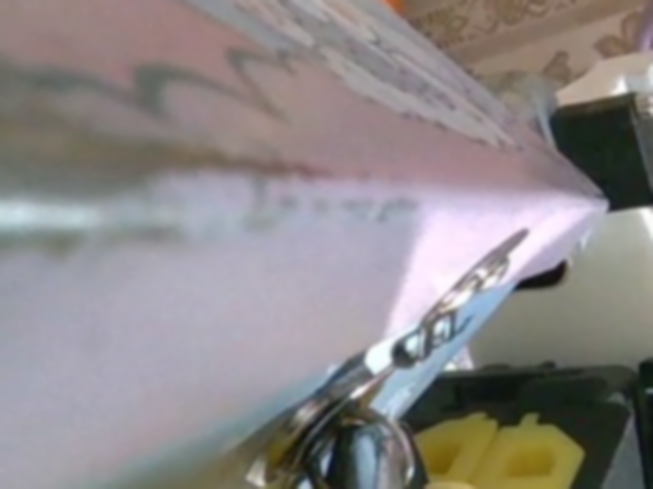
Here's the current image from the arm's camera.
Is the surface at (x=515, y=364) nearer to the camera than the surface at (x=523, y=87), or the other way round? The nearer one is the surface at (x=523, y=87).
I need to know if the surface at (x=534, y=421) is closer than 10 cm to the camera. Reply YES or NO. NO.
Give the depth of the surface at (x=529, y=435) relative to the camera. 17.3 cm, roughly.
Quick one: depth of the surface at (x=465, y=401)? 19.9 cm or so.
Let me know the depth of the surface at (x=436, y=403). Around 20.3 cm.
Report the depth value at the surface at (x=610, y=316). Roughly 20.4 cm from the viewpoint.
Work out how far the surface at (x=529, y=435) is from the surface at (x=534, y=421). Close to 0.4 cm.
